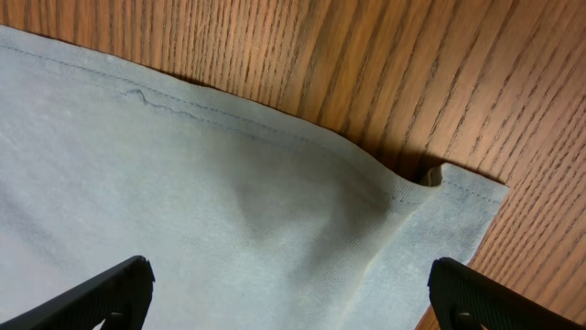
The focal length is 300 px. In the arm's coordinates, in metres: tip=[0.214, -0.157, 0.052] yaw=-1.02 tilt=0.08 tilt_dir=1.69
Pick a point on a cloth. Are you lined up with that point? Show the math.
Cloth: pixel (157, 170)
Where the gripper would land: (299, 186)
Error right in the picture ≈ -0.075 m
Error up in the picture ≈ 0.005 m
Picture right, in the arm's axes = (cos(yaw), sin(yaw)) = (cos(-1.02), sin(-1.02)) = (0.523, -0.852)
Picture up, in the arm's axes = (-sin(yaw), cos(yaw)) = (0.852, 0.523)
Move = error right × picture right + error up × picture up = -0.075 × (0.523, -0.852) + 0.005 × (0.852, 0.523) = (-0.035, 0.067) m
Target = tip + move = (0.214, -0.157) + (-0.035, 0.067) = (0.179, -0.090) m
Distance to move = √((-0.035)² + 0.067²) = 0.076 m
Lined up (within 0.02 m)? 0.076 ≥ 0.02, so no
